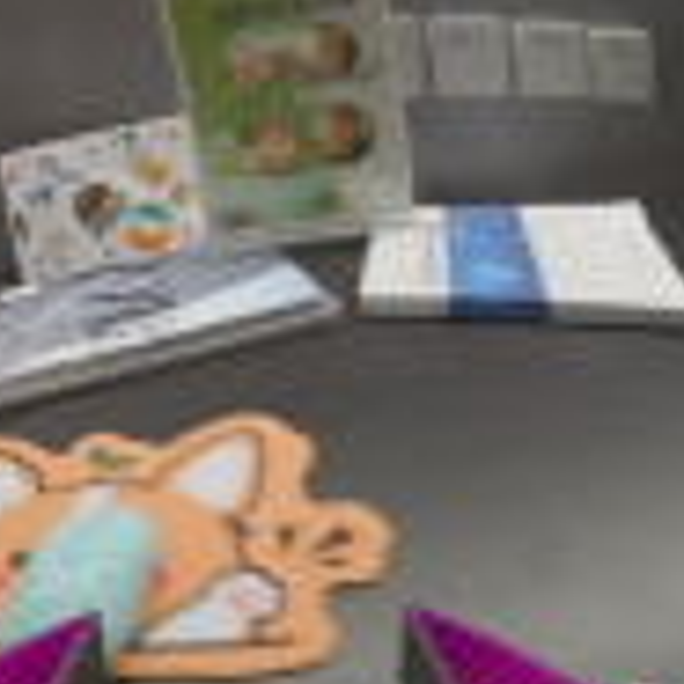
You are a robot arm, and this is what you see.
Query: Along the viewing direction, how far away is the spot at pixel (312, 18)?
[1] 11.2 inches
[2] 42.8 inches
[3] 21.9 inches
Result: [3]
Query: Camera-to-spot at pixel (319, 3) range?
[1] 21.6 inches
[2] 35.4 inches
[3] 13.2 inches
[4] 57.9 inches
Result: [1]
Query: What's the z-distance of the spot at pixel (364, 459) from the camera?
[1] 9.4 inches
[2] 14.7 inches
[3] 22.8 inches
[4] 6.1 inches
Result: [2]
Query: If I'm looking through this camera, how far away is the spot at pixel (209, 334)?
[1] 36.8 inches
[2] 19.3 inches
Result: [2]
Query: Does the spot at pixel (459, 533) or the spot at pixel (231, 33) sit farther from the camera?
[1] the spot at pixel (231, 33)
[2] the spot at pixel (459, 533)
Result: [1]
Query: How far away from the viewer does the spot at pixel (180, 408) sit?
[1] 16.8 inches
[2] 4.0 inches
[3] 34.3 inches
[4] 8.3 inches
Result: [1]
